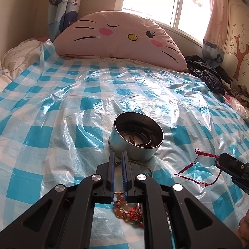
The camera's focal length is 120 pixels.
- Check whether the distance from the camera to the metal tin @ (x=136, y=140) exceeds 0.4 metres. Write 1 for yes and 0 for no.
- 0
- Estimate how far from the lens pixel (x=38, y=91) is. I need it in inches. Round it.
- About 12 inches from the camera.
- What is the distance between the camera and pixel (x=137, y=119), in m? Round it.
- Looks like 0.26 metres.
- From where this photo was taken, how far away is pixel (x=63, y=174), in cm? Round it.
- The camera is 15 centimetres from pixel (x=63, y=174).
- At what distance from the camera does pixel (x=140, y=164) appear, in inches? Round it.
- About 8 inches.
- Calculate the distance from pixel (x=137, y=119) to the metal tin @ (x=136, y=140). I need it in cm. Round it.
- roughly 5 centimetres
